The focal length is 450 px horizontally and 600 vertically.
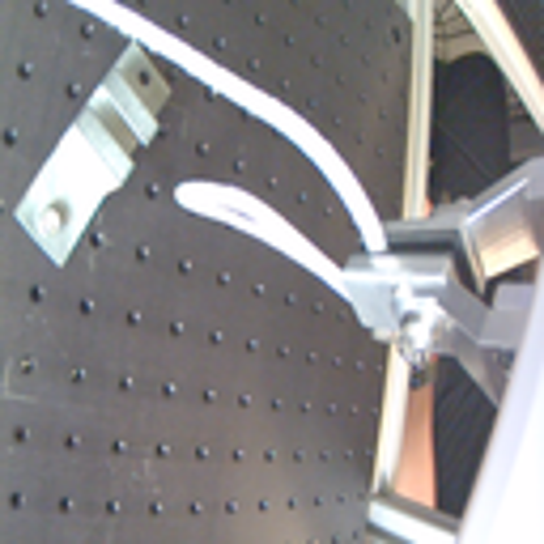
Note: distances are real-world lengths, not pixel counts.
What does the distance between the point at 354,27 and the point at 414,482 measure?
41.3cm

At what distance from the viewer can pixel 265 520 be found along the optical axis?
10.75 inches

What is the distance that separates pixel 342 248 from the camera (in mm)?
313

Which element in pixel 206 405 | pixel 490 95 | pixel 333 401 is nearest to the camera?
pixel 206 405

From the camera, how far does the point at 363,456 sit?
1.091ft

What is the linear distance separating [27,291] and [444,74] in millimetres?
838

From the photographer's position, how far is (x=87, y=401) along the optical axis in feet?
0.668

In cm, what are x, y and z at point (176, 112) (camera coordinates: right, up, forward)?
(-5.0, 6.4, 23.2)

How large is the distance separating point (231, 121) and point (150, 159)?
55mm

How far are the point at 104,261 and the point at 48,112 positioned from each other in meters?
0.061

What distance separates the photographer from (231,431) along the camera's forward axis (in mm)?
257

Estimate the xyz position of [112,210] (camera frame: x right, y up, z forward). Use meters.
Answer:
(-0.077, 0.023, 0.212)

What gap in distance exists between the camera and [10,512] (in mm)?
178

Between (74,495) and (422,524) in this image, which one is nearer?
(74,495)

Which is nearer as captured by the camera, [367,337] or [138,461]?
[138,461]

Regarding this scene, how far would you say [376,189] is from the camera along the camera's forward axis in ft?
1.108

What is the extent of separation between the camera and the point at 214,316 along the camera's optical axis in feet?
0.817
